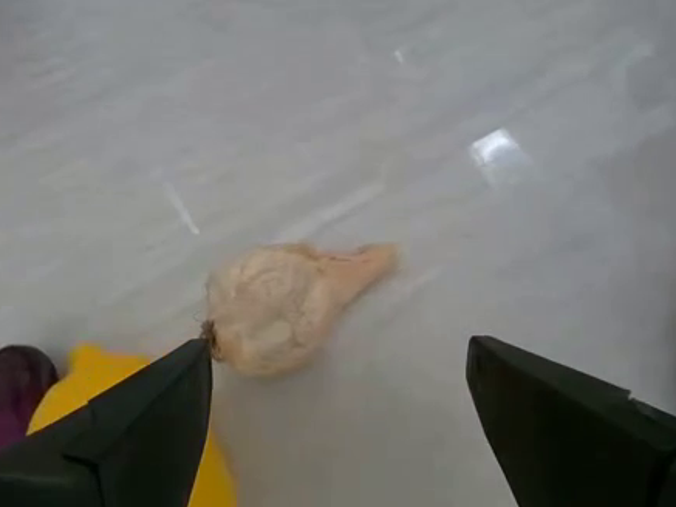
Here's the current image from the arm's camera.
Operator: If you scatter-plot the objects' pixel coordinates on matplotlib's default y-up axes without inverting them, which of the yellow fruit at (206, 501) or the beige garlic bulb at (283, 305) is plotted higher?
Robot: the yellow fruit
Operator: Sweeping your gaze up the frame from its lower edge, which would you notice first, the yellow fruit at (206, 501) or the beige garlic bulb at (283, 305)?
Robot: the yellow fruit
